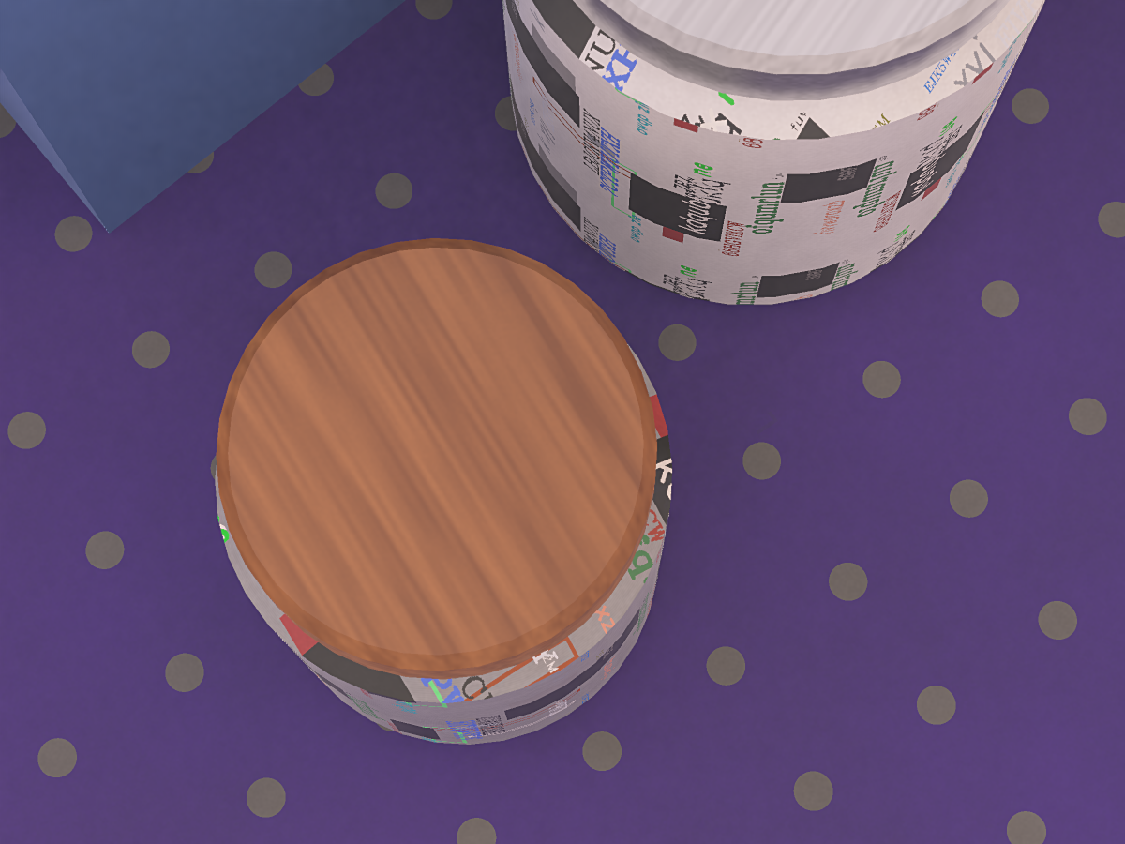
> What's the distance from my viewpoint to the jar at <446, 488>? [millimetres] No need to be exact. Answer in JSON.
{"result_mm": 359}
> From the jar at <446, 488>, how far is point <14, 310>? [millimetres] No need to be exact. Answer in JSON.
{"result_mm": 141}
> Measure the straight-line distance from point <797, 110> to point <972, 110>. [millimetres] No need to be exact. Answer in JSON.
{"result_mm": 40}
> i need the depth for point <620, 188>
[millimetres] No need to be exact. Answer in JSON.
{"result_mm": 414}
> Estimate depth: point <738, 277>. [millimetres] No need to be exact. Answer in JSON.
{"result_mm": 441}
